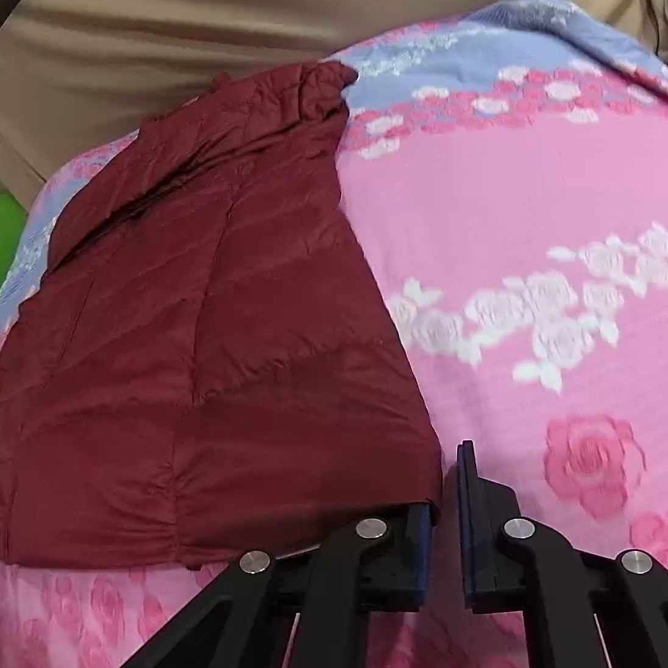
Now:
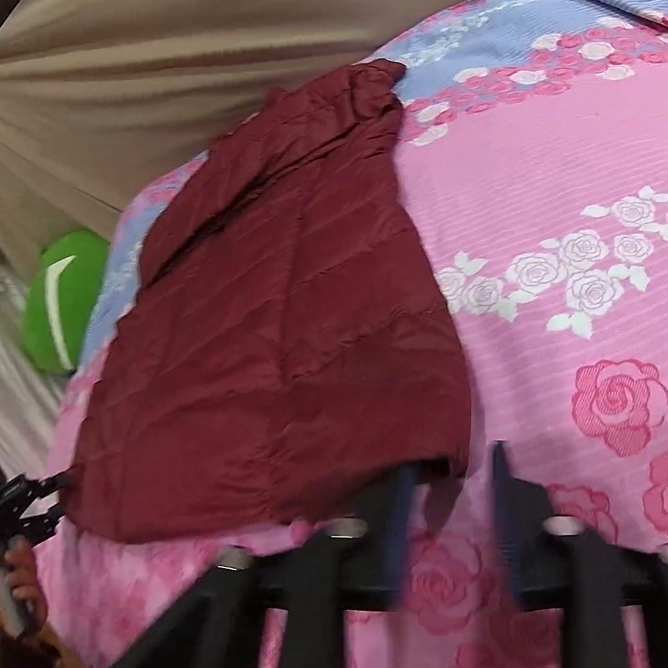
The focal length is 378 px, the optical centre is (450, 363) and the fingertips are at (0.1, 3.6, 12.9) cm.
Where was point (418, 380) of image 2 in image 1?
[374, 421]
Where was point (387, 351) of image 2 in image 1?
[334, 381]
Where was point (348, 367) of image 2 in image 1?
[281, 391]
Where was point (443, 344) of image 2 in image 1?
[402, 384]
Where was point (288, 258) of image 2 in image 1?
[211, 254]
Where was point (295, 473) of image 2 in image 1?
[211, 507]
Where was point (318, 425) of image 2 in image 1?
[241, 454]
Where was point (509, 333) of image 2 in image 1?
[472, 379]
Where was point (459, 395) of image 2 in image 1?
[425, 446]
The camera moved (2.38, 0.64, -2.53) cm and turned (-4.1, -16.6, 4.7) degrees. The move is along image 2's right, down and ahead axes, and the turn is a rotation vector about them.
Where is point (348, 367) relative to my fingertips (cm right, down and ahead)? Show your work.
In image 1: (281, 391)
Lens distortion: too large to triangulate
Depth ~ 17.7 cm
Right of the camera = (x - centre x) * depth / focal length = (348 - 450) * 17.7 / 378 = -4.8 cm
Down from the camera = (y - centre y) * depth / focal length = (367 - 363) * 17.7 / 378 = 0.2 cm
Offset = (right, down, depth) - fingertips = (-4.8, 0.2, 17.7) - (0.1, 3.6, 12.9) = (-4.9, -3.4, 4.8) cm
Would closing now pinch that exact spot? no
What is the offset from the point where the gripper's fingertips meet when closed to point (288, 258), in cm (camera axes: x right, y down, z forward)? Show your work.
In image 1: (211, 254)
Lens distortion: too large to triangulate
Depth ~ 25.0 cm
Right of the camera ~ -11.8 cm
Down from the camera ~ -7.7 cm
Offset = (right, down, depth) - fingertips = (-11.8, -7.7, 25.0) - (0.1, 3.6, 12.9) = (-11.9, -11.3, 12.1) cm
Would closing now pinch that exact spot? no
